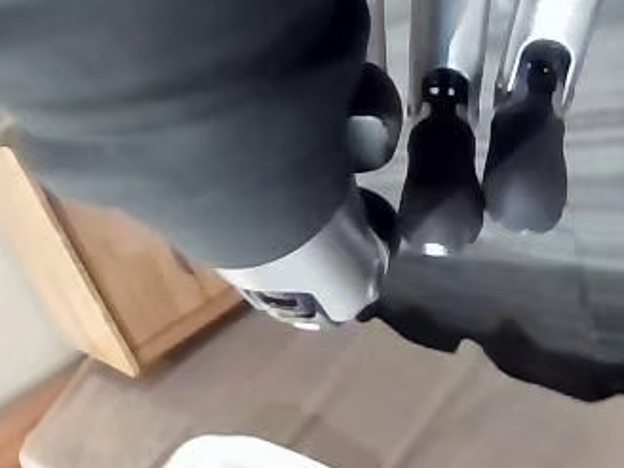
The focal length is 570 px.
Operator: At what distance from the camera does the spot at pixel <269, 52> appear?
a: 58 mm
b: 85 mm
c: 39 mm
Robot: a: 58 mm
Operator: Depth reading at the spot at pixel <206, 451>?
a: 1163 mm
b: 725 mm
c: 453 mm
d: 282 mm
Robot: b: 725 mm
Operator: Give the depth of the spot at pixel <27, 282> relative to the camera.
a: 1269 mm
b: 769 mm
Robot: a: 1269 mm
